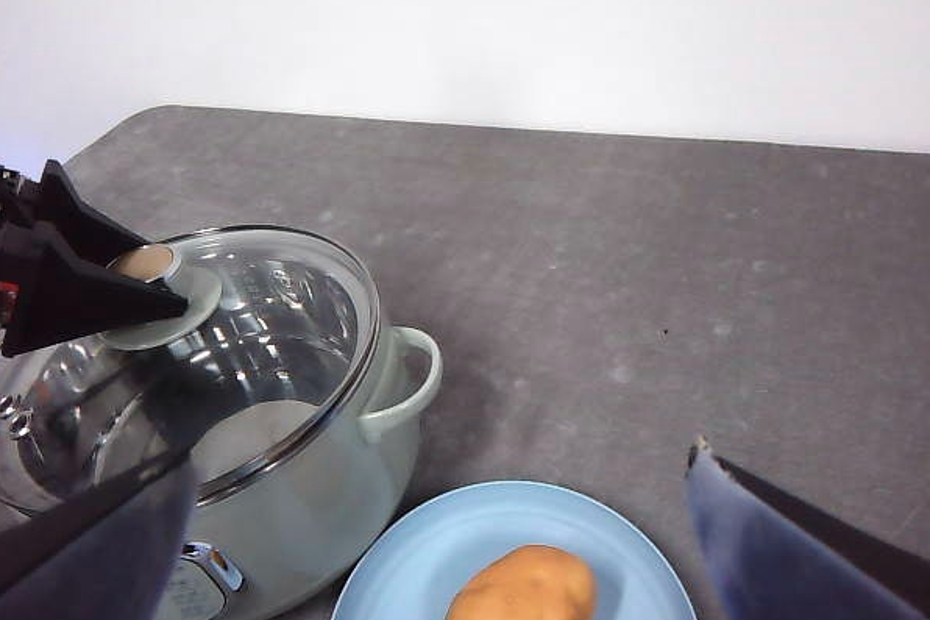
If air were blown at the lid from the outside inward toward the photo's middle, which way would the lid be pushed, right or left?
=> right
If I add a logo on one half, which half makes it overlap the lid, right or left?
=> left
